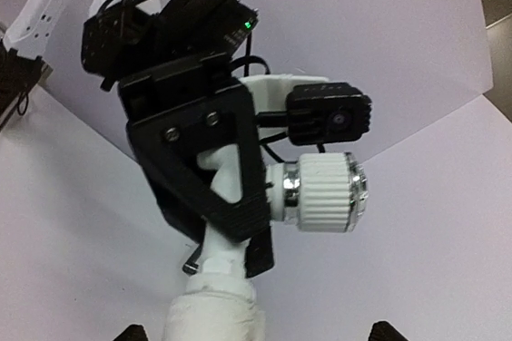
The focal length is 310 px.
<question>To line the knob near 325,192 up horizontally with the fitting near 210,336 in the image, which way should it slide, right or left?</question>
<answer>left</answer>
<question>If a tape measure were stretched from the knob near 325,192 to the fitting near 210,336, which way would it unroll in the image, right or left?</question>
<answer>left</answer>
